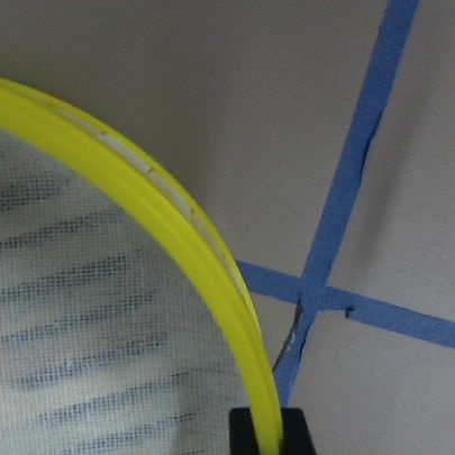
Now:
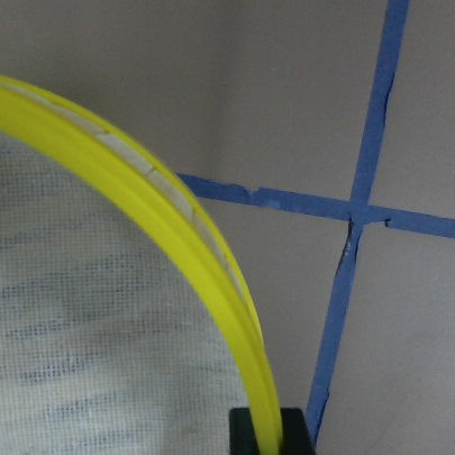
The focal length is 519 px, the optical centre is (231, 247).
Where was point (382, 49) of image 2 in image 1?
[369, 78]
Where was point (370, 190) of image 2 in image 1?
[330, 267]
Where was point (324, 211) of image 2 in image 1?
[264, 287]
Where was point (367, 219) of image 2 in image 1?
[322, 305]
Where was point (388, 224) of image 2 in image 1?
[349, 314]
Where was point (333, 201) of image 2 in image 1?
[278, 275]
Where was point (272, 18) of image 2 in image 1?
[221, 12]
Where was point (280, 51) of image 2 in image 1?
[227, 59]
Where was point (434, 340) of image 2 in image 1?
out of view
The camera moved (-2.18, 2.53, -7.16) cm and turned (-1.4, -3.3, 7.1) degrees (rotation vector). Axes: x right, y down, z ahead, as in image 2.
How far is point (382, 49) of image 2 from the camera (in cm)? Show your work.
Same point in image 1: (369, 78)
Lens distortion: small
With the camera's turn undone = (369, 78) rotated by (1.4, 3.3, -7.1) degrees = (379, 43)
Disparity in y = 43 - 49 = -6 px, too small to triangulate
Estimated depth ~ 23.9 cm
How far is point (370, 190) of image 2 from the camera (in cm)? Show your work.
Same point in image 1: (330, 267)
Lens distortion: small
With the camera's turn undone = (330, 267) rotated by (1.4, 3.3, -7.1) degrees = (362, 240)
Disparity in y = 240 - 190 = 50 px
Pixels from centre = 240 - 247 = -7 px
Depth = (focal length * move down - pixels from centre * move ahead) / disparity = (519 * 2.53 - (-7) * (-7.16)) / 50 = (1313.07 - 50.12) / 50 = 1262.95 / 50 = 25.3 cm
